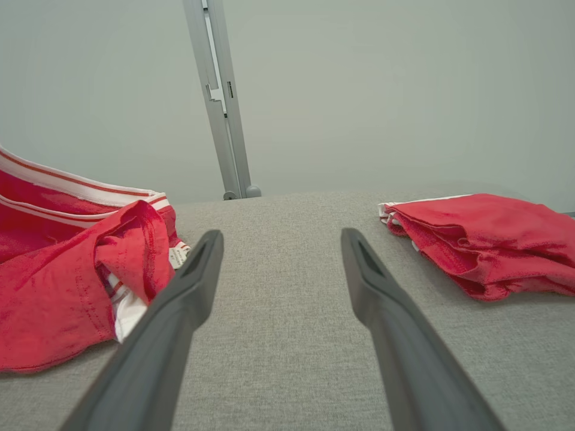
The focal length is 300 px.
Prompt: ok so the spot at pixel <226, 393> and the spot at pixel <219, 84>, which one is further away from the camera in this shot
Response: the spot at pixel <219, 84>

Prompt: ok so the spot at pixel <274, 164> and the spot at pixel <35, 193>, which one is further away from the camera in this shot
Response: the spot at pixel <274, 164>

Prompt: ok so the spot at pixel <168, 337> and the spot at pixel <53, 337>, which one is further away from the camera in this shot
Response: the spot at pixel <53, 337>

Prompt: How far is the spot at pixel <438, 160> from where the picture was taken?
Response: 77.1 centimeters

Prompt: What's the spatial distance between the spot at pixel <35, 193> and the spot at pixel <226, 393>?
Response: 24.7 centimeters

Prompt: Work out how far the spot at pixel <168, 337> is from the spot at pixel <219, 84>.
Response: 69.3 centimeters

